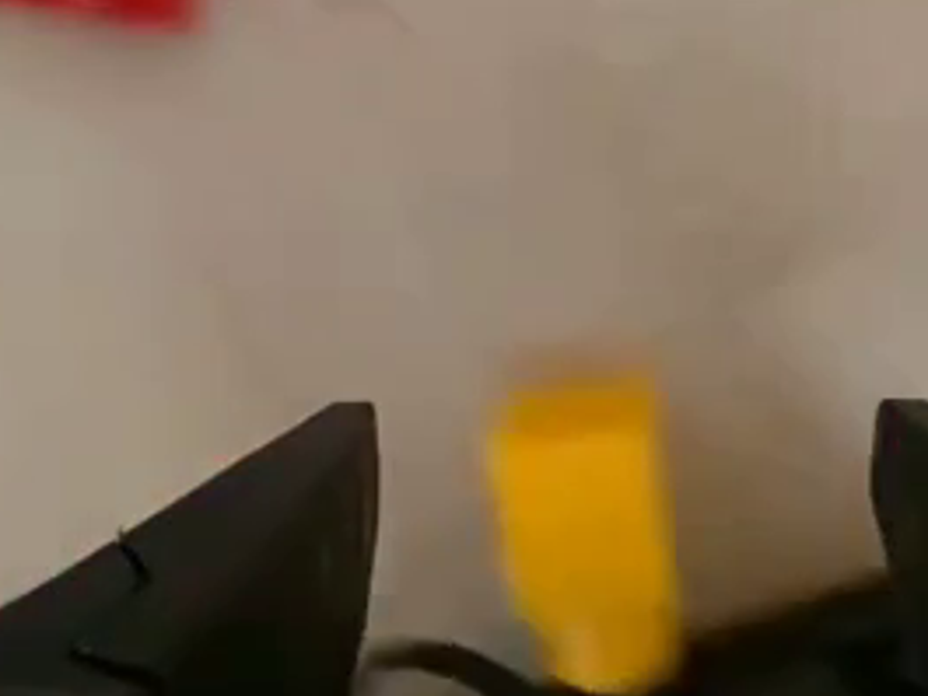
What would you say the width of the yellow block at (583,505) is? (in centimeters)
That'd be about 3.2 centimeters.
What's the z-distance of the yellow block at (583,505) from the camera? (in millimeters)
Maybe 213 millimeters.
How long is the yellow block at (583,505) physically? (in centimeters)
Estimated 6.2 centimeters.
